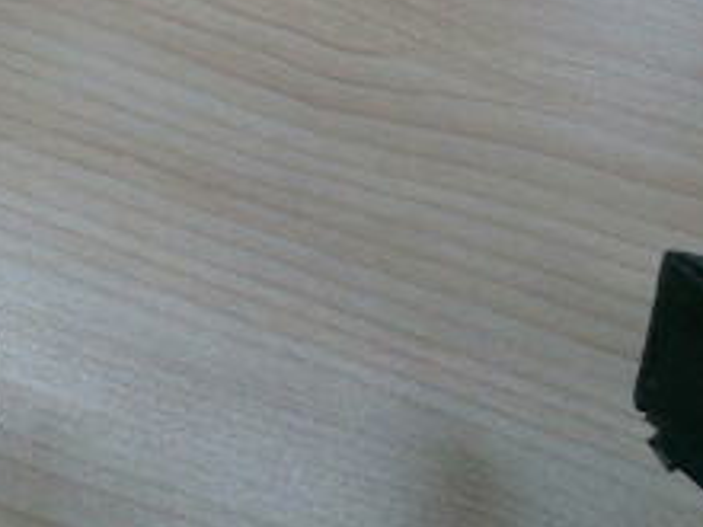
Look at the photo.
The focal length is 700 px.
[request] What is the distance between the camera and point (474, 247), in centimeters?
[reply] Maybe 14.7 centimeters.
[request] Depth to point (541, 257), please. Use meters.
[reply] Roughly 0.150 meters from the viewpoint.
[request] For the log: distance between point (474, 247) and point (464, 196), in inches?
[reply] About 0.5 inches.
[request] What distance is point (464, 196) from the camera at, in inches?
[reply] About 6.0 inches.
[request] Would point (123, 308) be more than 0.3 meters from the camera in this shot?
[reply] No
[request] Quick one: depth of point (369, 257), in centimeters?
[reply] 14.0 centimeters or so.
